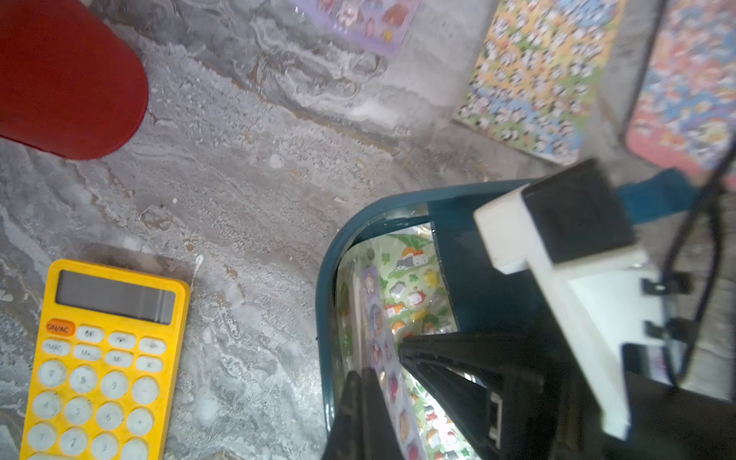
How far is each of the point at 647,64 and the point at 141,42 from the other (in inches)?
15.26

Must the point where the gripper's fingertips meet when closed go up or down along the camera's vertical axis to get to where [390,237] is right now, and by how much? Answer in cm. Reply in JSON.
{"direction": "up", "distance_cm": 4.9}

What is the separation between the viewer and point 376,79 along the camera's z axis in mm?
194

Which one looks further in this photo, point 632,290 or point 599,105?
point 599,105

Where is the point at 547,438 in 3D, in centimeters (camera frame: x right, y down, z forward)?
(7.8, 7.9, 10.7)

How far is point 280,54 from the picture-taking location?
0.625ft

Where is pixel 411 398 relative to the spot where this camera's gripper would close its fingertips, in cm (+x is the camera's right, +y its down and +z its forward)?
(3.2, 4.9, 7.3)

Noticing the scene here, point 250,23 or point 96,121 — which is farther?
point 250,23

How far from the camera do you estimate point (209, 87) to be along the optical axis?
187mm

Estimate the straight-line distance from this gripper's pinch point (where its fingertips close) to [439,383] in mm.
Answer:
79

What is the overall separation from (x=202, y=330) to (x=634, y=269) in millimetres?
233

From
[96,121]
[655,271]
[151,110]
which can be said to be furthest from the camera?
[151,110]

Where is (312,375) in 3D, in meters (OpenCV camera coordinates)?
(-0.035, 0.094, 0.185)

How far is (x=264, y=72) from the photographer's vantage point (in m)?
0.189

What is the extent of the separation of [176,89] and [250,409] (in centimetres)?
22.1

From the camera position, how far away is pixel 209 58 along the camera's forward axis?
188 millimetres

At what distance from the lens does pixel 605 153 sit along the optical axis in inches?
7.96

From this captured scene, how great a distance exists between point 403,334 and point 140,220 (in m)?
0.199

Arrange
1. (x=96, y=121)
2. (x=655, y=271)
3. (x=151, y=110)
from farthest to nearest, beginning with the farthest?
(x=151, y=110) → (x=96, y=121) → (x=655, y=271)

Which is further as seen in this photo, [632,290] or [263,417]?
[263,417]

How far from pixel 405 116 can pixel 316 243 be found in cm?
11.1

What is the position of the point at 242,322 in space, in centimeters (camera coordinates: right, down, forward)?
(-8.5, 5.8, 18.4)

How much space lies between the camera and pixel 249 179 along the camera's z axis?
0.187m

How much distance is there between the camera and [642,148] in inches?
7.95

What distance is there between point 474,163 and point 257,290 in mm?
183

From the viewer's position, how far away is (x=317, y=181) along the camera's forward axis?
189 mm

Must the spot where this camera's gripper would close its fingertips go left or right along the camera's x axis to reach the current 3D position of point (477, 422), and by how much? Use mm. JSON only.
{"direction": "right", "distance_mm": 57}
